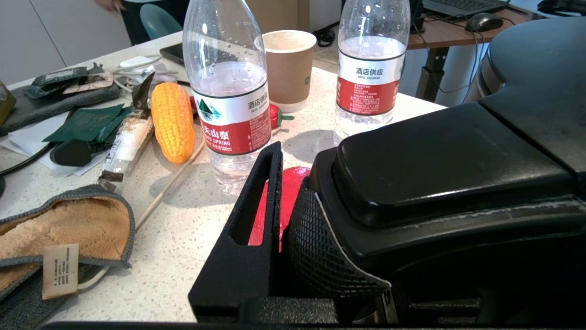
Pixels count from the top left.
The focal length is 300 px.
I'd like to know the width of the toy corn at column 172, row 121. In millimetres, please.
45 millimetres
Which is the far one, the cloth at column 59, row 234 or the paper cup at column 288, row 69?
the paper cup
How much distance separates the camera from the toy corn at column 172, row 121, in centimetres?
34 centimetres
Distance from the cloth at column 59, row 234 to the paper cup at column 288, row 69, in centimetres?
29 centimetres
